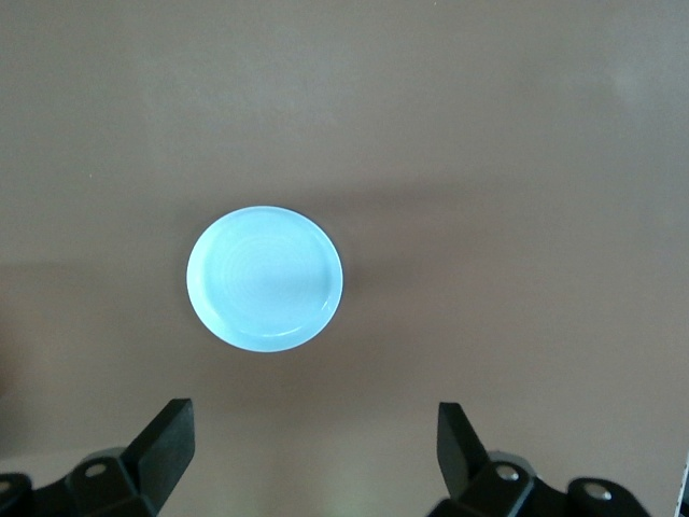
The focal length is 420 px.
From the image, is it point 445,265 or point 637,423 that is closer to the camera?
point 445,265

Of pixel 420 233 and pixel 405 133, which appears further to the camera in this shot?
pixel 420 233

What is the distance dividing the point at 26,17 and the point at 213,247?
291 millimetres

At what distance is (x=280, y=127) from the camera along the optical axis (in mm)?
471

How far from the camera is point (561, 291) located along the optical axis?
22.32 inches

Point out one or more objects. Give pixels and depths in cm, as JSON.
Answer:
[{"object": "blue plate", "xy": [266, 278], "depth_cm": 51.4}]

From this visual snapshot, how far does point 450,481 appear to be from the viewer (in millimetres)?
129

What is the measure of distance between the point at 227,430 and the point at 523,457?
44.7cm

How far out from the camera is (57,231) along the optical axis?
47.4 cm

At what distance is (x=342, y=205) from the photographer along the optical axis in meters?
0.503

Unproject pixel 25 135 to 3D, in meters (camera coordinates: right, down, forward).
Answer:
(-0.346, -0.135, 0.444)

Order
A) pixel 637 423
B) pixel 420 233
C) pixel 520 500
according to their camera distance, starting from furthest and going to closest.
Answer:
1. pixel 637 423
2. pixel 420 233
3. pixel 520 500

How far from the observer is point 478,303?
1.829 feet

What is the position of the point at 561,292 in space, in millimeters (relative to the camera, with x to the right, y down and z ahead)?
(293, 44, 567)

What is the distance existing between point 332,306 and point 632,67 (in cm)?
46.3

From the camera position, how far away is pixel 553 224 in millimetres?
539

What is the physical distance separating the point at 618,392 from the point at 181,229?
664mm

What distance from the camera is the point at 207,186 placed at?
48.0 cm
